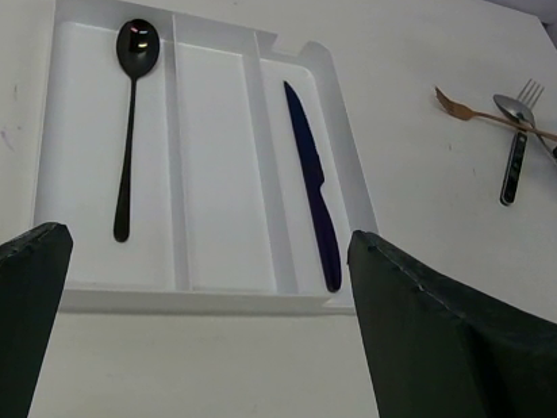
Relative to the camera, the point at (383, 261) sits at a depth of 0.122 meters.
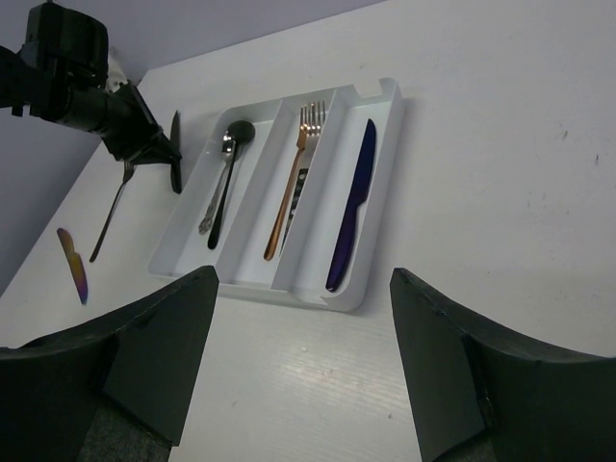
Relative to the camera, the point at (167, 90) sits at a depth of 0.762 meters.
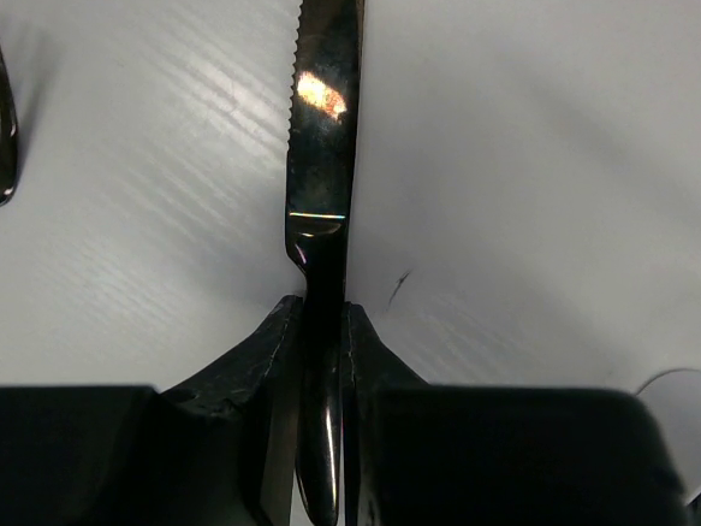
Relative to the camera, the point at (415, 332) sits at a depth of 0.158 meters.
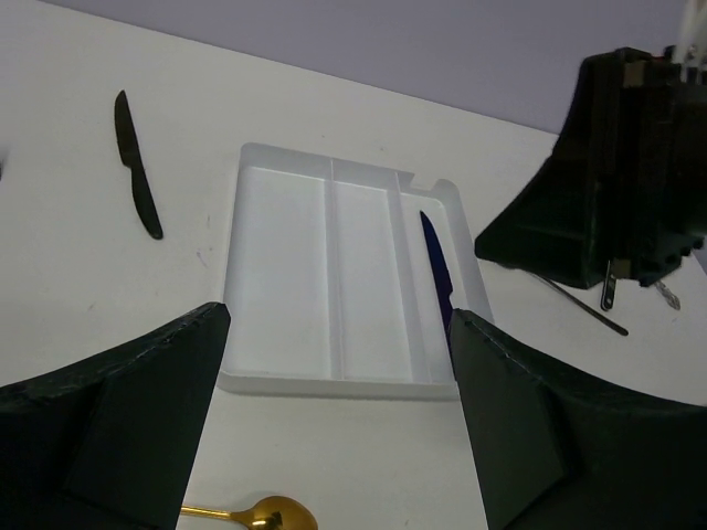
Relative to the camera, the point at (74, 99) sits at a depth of 0.470 meters.
